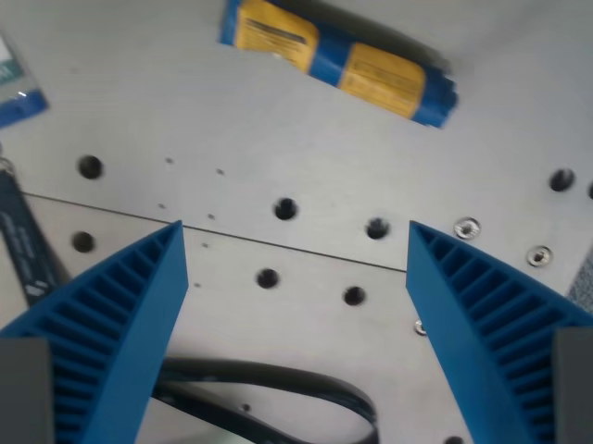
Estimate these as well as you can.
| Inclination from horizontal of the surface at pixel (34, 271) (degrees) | 10 |
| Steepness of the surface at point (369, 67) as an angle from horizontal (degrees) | 22 |
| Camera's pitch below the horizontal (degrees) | 64 |
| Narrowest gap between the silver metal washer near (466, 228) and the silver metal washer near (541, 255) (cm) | 4 |
